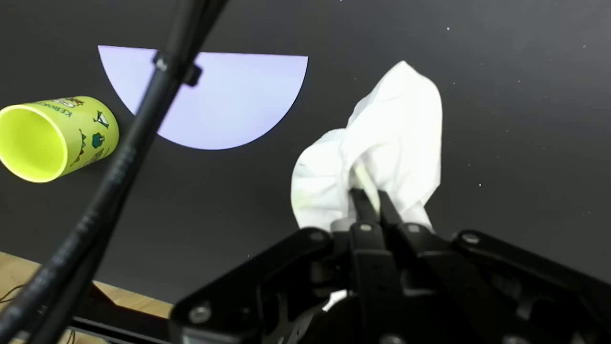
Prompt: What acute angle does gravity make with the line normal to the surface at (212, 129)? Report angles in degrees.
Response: About 0 deg.

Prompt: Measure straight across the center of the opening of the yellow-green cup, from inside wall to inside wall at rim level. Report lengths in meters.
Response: About 0.077 m.

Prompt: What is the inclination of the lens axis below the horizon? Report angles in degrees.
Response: About 70 deg.

